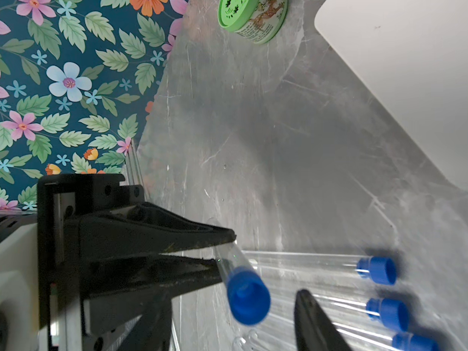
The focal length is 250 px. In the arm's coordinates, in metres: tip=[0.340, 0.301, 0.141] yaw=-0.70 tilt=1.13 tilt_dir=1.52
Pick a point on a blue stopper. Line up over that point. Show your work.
Blue stopper: pixel (247, 292)
Spot straight below the gripper: (379, 286)
Error right in the picture ≈ 0.009 m, after correcting for the viewing angle (in raw pixels, the point is left of the landing spot)
Error up in the picture ≈ 0.005 m, after correcting for the viewing angle (in raw pixels, the point is below the landing spot)
Picture right, in the arm's axes = (cos(yaw), sin(yaw)) = (cos(-0.70), sin(-0.70)) = (0.765, -0.644)
Picture up, in the arm's axes = (-sin(yaw), cos(yaw)) = (0.644, 0.765)
Move = error right · picture right + error up · picture up = 0.009 · (0.765, -0.644) + 0.005 · (0.644, 0.765) = (0.010, -0.002) m
New position = tip + move = (0.340, 0.301) + (0.010, -0.002) = (0.350, 0.299) m
Distance to move = √(0.010² + (-0.002)²) = 0.010 m
Lined up before the move (within 0.02 m)? 0.010 < 0.02, so yes
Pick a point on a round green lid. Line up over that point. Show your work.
Round green lid: pixel (237, 3)
Spot straight below the gripper: (379, 286)
Error right in the picture ≈ -0.071 m
Error up in the picture ≈ 0.255 m
Picture right, in the arm's axes = (cos(yaw), sin(yaw)) = (cos(-0.70), sin(-0.70)) = (0.765, -0.644)
Picture up, in the arm's axes = (-sin(yaw), cos(yaw)) = (0.644, 0.765)
Move = error right · picture right + error up · picture up = -0.071 · (0.765, -0.644) + 0.255 · (0.644, 0.765) = (0.110, 0.241) m
New position = tip + move = (0.340, 0.301) + (0.110, 0.241) = (0.450, 0.542) m
Distance to move = √(0.110² + 0.241²) = 0.265 m
Lined up before the move (within 0.02 m)? 0.265 ≥ 0.02, so no
